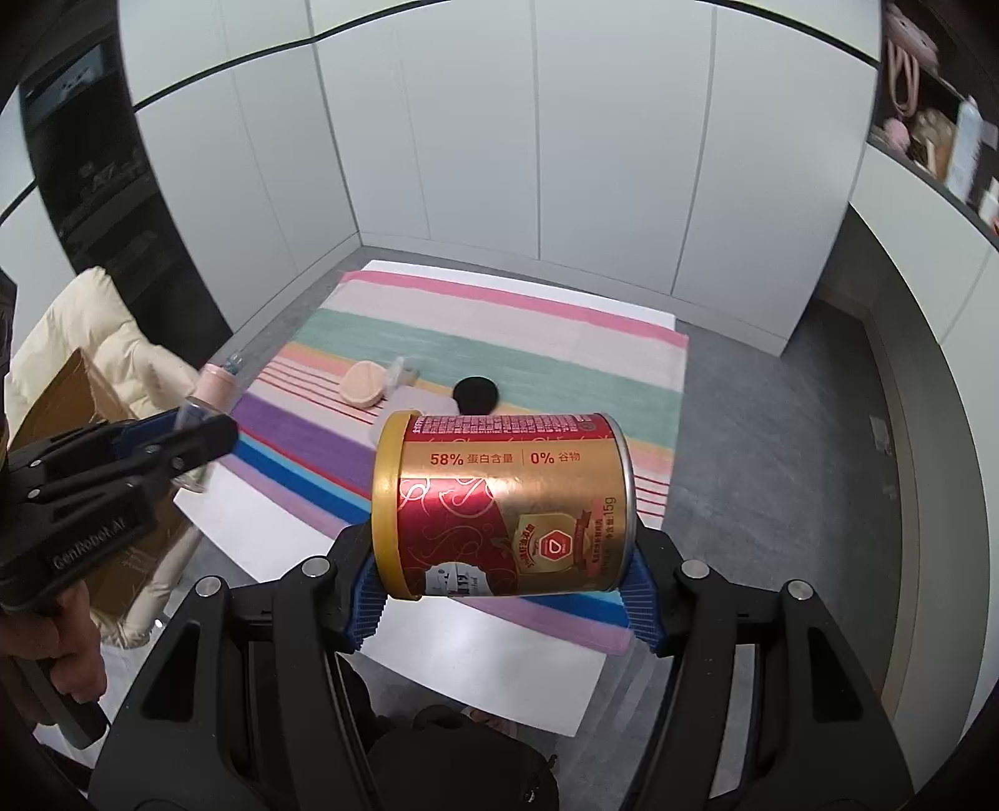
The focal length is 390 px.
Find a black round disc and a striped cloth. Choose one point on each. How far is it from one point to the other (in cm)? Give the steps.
Black round disc: pixel (476, 395), depth ≈ 43.5 cm
Striped cloth: pixel (553, 356), depth ≈ 48.2 cm
Gap across the image ≈ 10.6 cm
Depth gap = 48.2 - 43.5 = 4.7 cm
Distance = √(gap across the image² + depth gap²) = √(10.6² + 4.7²) = 11.6 cm
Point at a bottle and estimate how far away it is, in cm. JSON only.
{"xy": [213, 395], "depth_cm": 14.5}
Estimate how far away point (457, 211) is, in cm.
128.3
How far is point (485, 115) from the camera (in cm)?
94.6
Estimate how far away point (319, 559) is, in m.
0.07
